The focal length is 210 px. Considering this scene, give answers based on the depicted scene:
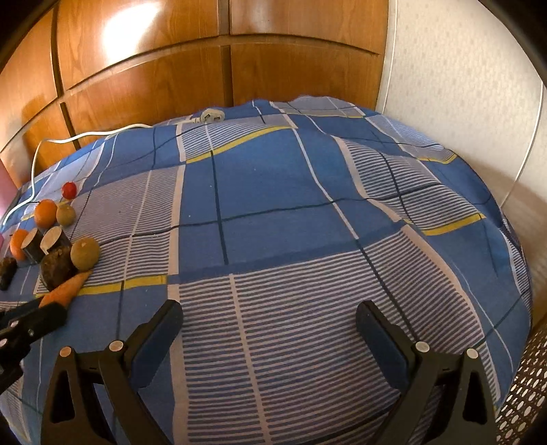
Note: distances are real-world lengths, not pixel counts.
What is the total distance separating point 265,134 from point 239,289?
0.163m

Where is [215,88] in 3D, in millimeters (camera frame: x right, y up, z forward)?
(-108, 304, 333)

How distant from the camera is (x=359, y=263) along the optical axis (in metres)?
0.131

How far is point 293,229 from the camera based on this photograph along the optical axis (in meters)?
0.151

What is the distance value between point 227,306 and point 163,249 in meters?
0.066

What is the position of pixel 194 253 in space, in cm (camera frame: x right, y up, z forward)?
(-5.1, -1.0, 13.6)

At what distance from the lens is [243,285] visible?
121 mm

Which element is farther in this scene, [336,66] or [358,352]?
[336,66]

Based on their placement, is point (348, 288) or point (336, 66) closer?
point (348, 288)

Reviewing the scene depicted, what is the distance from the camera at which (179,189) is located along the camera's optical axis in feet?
0.602

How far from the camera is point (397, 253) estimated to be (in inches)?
5.03

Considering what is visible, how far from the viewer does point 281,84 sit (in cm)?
35.9

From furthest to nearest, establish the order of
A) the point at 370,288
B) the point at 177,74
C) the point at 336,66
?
the point at 336,66
the point at 177,74
the point at 370,288

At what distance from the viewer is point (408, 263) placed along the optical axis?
11.9 cm

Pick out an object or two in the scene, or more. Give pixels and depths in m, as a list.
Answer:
- bed [308,212]: 0.163 m

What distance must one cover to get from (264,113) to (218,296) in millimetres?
325

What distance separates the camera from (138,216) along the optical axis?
16.1 cm

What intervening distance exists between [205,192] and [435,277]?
19.1 centimetres
